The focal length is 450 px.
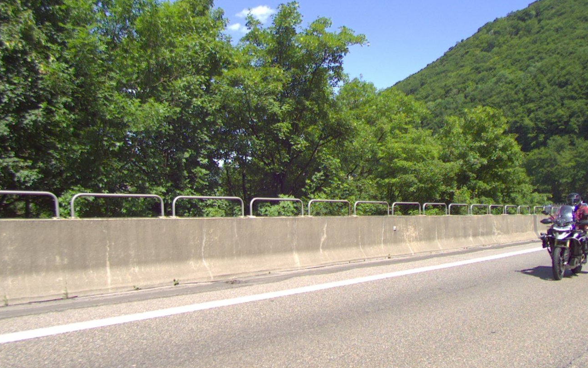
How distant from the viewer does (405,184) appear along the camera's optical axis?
2767cm

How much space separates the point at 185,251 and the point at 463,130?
29120 mm

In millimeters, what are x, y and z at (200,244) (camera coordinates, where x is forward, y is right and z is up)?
(8588, -1833, -1140)

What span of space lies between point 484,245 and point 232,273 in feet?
38.8

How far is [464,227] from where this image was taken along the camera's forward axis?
55.8ft

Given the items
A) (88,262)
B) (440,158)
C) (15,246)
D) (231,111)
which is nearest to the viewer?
(15,246)

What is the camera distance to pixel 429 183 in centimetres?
2803

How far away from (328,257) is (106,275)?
5.64 m

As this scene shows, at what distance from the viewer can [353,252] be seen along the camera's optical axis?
12.0 m

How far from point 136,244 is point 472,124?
31.1 m

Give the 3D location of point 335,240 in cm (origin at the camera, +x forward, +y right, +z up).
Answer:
(1160, 105, -140)

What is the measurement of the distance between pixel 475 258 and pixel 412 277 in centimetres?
414

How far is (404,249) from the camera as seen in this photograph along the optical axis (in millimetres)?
13750

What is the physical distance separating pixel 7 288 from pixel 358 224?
337 inches

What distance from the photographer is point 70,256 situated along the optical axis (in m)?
6.84

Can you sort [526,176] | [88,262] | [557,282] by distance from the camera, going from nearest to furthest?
1. [88,262]
2. [557,282]
3. [526,176]

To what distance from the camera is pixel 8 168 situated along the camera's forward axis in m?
10.2

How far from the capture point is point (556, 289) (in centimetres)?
841

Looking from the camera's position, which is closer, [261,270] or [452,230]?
[261,270]

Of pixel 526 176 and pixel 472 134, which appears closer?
pixel 472 134

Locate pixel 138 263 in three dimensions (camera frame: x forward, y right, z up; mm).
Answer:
(7629, -2723, -1332)

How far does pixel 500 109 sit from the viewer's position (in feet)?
109

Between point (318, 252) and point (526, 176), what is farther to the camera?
point (526, 176)
